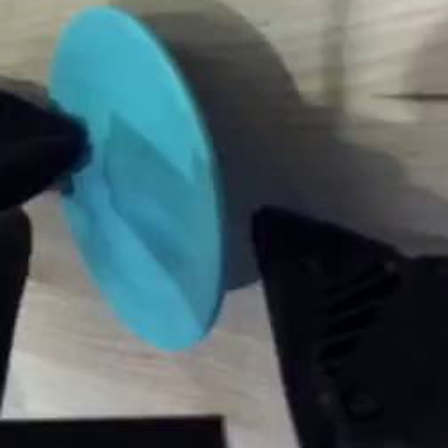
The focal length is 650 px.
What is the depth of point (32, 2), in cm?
24.9
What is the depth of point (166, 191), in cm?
19.4
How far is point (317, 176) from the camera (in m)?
0.200
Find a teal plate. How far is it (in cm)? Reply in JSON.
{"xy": [141, 200], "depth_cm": 21.0}
